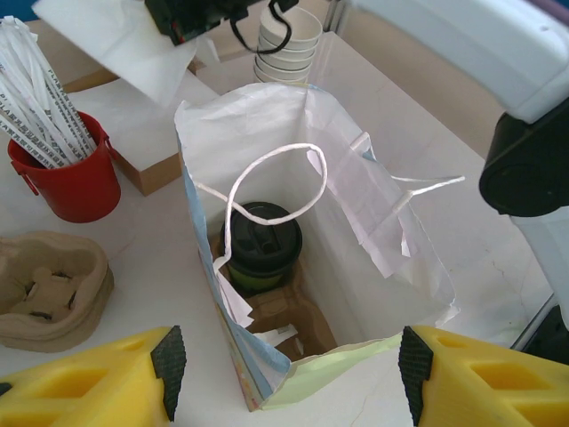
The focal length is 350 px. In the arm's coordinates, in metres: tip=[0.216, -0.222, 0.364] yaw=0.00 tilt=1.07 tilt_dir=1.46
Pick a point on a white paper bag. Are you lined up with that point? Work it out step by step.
White paper bag: at (391, 213)
Where the gripper would land, going straight down: (229, 426)
Gap right in the image ≈ 0.094 m
Gap up in the image ≈ 0.119 m
Image right, in the arm's axes = (cos(yaw), sin(yaw)) = (cos(0.00), sin(0.00)) = (1.000, 0.000)
Image up, in the arm's axes = (-sin(yaw), cos(yaw)) = (0.000, 1.000)
Move = gap right · image right + gap up · image up = 0.094 · (1.000, 0.000) + 0.119 · (0.000, 1.000) = (0.094, 0.119) m
New position = tip + move = (0.216, -0.222) + (0.094, 0.119) = (0.310, -0.103) m
Length of the move = √(0.094² + 0.119²) = 0.152 m
Lined up (within 0.02 m)? 0.152 ≥ 0.02, so no
